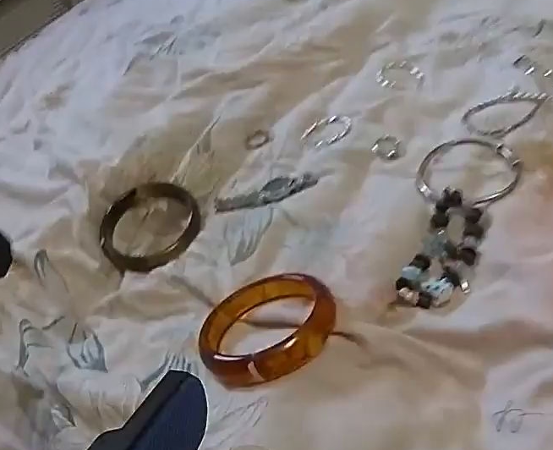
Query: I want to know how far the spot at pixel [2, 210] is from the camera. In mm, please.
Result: About 437 millimeters
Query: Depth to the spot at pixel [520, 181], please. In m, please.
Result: About 0.308 meters
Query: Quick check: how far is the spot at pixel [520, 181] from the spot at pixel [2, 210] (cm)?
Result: About 43.3 centimeters
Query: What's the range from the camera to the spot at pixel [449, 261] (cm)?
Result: About 28.3 centimeters
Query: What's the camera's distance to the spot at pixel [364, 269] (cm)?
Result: About 28.7 centimeters
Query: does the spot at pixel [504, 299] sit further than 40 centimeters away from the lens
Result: No
